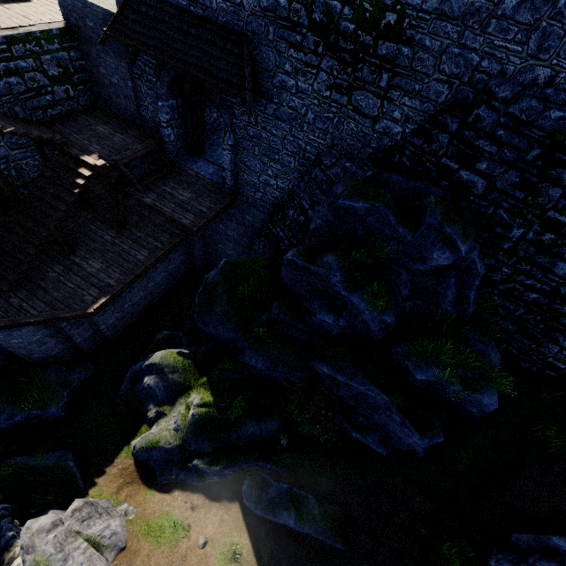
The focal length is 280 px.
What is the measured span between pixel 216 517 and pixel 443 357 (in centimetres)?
959

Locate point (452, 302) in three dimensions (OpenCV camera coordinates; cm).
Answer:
(519, 61, 868)

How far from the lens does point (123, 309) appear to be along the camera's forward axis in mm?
13578

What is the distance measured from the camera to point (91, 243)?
490 inches

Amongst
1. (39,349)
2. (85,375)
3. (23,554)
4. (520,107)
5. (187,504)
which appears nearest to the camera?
(520,107)

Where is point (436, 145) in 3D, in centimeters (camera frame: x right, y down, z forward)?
(419, -375, 772)

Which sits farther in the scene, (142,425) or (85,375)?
(85,375)

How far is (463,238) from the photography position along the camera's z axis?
7.14 m

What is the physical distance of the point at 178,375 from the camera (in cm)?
1090

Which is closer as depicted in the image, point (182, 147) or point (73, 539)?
point (73, 539)

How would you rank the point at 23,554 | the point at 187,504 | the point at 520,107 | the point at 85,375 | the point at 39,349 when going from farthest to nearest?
the point at 85,375 → the point at 39,349 → the point at 187,504 → the point at 23,554 → the point at 520,107

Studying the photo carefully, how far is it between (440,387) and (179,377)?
29.4ft

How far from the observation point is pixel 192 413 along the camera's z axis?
33.7 feet

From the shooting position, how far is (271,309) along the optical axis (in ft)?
34.1

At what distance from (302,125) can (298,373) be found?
8.42m

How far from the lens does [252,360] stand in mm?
10211

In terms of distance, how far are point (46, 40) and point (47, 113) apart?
2.50m

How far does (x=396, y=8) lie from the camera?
6.50m

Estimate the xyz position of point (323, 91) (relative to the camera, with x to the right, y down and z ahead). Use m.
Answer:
(1.19, -5.66, 8.37)

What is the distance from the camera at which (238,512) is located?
10.3m

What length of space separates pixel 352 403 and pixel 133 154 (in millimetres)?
12602

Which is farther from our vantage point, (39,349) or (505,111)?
(39,349)

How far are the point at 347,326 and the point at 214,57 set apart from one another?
9312mm
